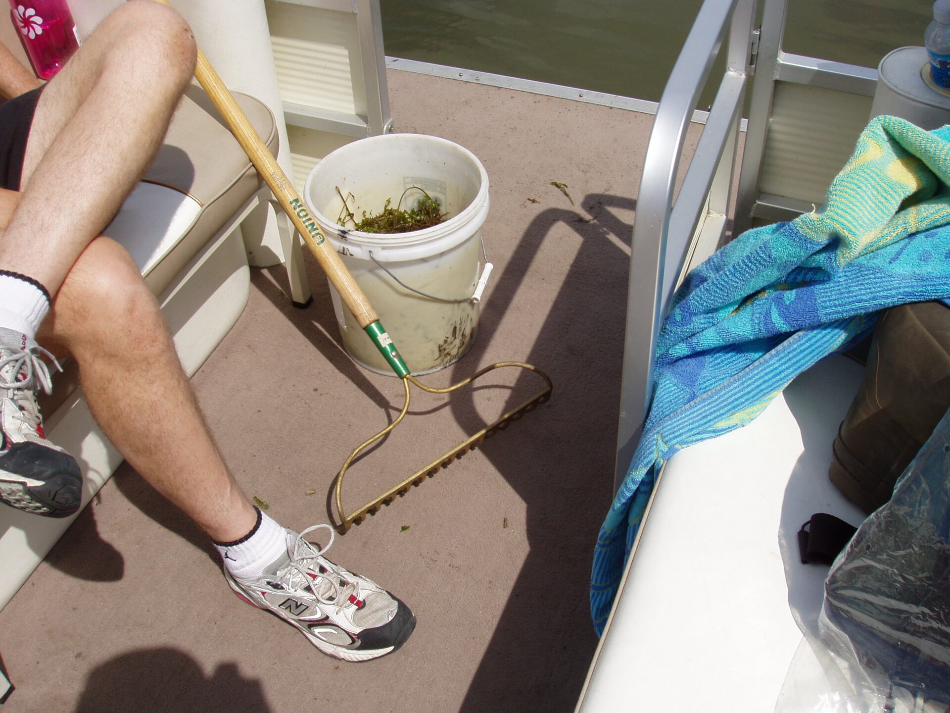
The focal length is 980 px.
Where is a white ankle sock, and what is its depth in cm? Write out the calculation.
Pixel: (255, 548)
Opposite edges: (228, 569), (282, 528)
Apparent span = √((282 − 228)² + (569 − 528)²) = 68 px
Physical span ≈ 9.4 cm
Distance from the camera = focal length × physical span / apparent span = 980 × 9.4 / 68 = 135.5 cm
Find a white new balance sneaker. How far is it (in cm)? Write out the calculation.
Pixel: (329, 603)
Opposite edges: (226, 569), (404, 641)
Apparent span = √((404 − 226)² + (641 − 569)²) = 192 px
Physical span ≈ 27.3 cm
Distance from the camera = focal length × physical span / apparent span = 980 × 27.3 / 192 = 139.3 cm
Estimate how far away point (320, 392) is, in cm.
174.3
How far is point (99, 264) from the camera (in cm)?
125.4
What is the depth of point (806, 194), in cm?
162.9
